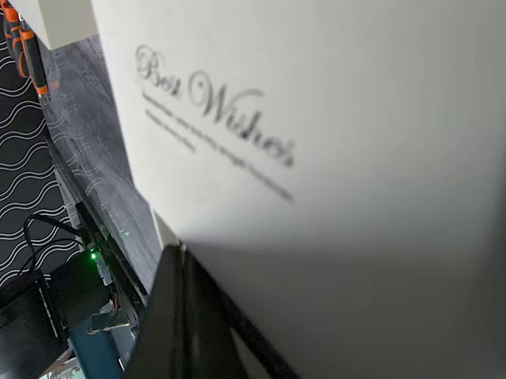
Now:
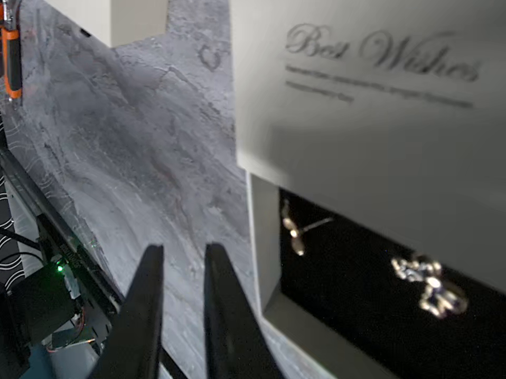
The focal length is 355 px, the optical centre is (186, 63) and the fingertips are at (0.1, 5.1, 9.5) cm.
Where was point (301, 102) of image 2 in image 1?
[159, 138]
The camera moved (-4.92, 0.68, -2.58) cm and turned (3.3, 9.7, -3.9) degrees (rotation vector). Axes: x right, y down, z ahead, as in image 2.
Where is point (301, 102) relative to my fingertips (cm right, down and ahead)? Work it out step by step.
Same point in image 1: (159, 138)
Lens distortion: small
With the camera's turn undone = (159, 138) rotated by (-3.3, -9.7, 3.9) degrees = (90, 158)
Disparity in x = 90 - 301 = -211 px
Pixels from centre = 90 - 186 = -96 px
Depth = (focal length · move right - pixels from centre · move ahead) / disparity = (355 · (-4.92) - (-96) · (-2.58)) / (-211) = (-1746.6 - 247.68) / (-211) = -1994.28 / (-211) = 9.5 cm
Right of the camera = (x - centre x) · depth / focal length = (301 - 186) · 9.5 / 355 = 3.1 cm
Down from the camera = (y - centre y) · depth / focal length = (102 - 63) · 9.5 / 355 = 1.0 cm
From the fingertips = (right, down, depth) - fingertips = (3.1, 1.0, 9.5) - (0.1, 5.1, 9.5) = (3.0, -4.1, 0.0) cm
If I closed now, would that point be between the fingertips? no
